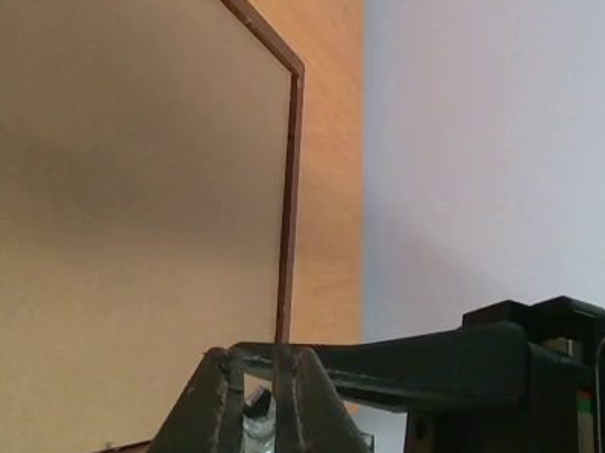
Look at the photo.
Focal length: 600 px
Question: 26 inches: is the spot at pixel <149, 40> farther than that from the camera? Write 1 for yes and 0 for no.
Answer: 0

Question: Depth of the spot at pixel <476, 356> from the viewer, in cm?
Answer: 16.7 centimetres.

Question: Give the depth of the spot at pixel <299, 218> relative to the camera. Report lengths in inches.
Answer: 23.3 inches.

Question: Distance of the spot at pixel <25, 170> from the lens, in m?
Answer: 0.265 metres.

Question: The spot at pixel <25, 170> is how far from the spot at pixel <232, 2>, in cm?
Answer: 24.5 centimetres.

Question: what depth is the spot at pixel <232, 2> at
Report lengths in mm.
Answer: 445 millimetres.

